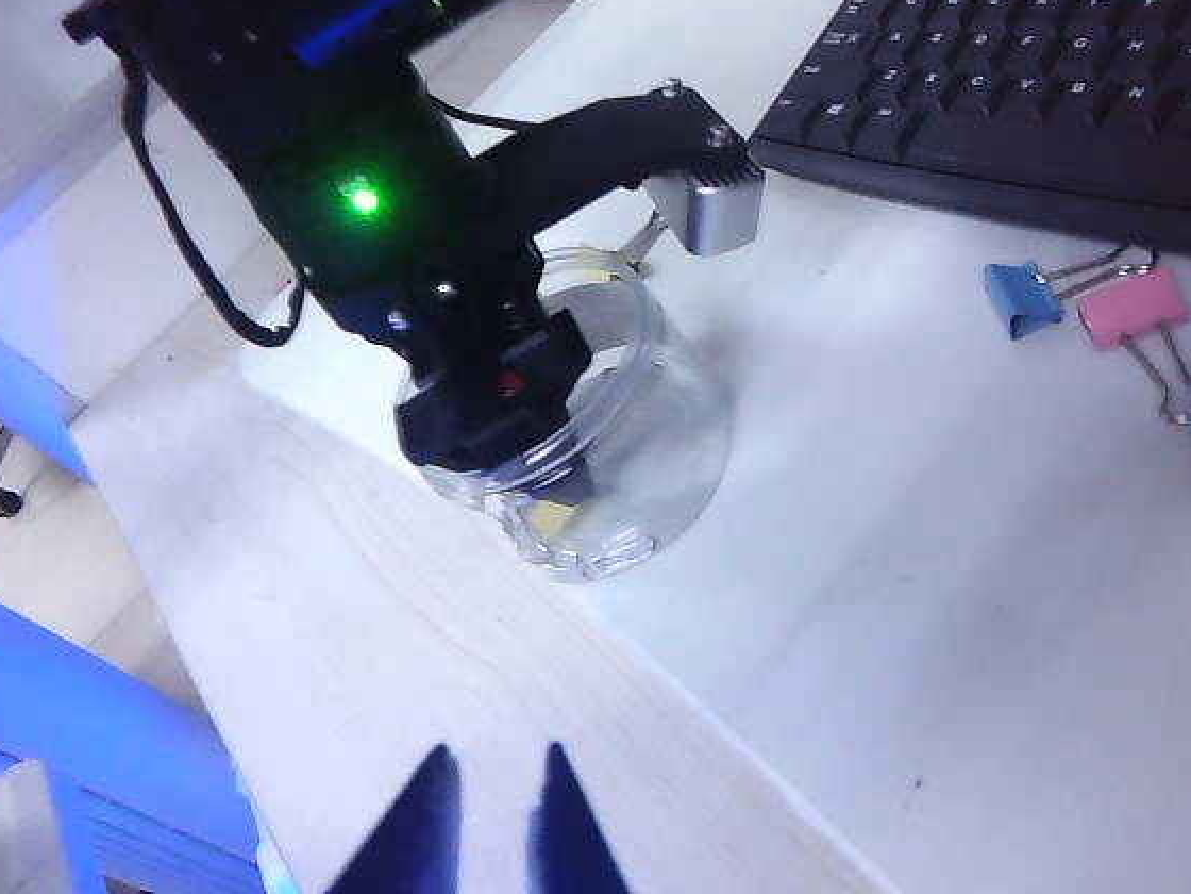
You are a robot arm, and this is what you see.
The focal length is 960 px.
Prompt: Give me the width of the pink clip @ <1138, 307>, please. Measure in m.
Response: 0.017m.

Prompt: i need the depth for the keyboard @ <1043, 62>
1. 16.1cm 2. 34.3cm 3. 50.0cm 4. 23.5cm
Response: 2. 34.3cm

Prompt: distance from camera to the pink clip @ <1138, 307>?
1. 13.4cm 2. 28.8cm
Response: 2. 28.8cm

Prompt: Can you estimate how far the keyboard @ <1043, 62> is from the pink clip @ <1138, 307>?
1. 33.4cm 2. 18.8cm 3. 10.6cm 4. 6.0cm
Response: 3. 10.6cm

